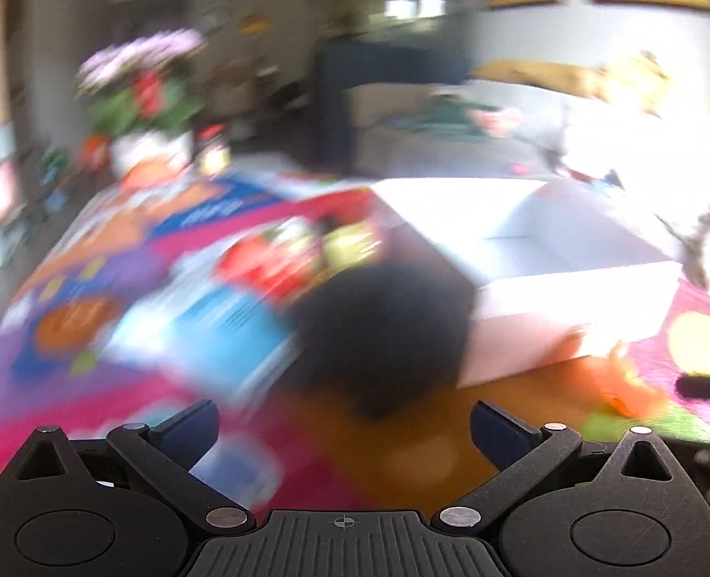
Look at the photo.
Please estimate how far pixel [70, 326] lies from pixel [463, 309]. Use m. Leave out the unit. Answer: 0.29
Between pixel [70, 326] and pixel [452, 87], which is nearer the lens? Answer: pixel [70, 326]
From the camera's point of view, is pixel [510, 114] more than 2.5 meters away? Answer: No
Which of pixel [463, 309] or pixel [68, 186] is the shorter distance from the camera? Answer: pixel [463, 309]
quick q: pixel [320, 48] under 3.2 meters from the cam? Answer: Yes
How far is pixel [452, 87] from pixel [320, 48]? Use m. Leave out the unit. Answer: 0.77
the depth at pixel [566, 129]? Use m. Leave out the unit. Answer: 1.37
